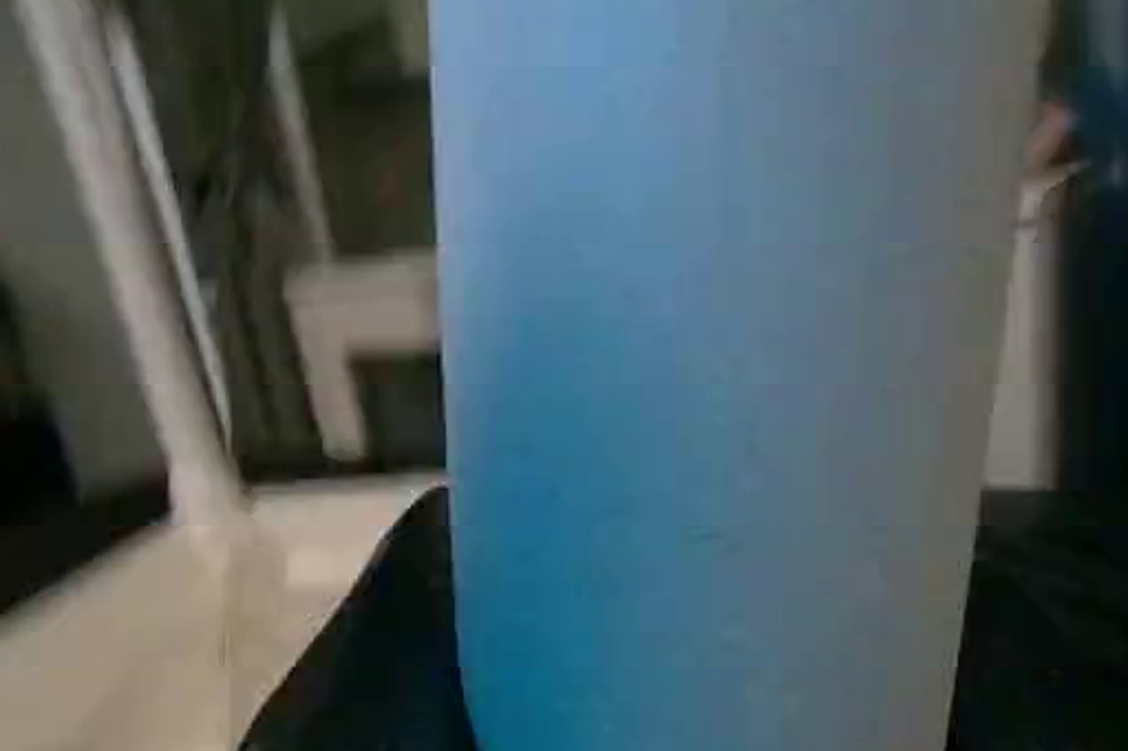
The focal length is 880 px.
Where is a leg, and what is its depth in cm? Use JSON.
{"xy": [729, 431], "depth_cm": 5.7}
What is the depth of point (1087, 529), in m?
0.540
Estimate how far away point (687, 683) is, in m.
0.063
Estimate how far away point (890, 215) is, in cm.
5.4
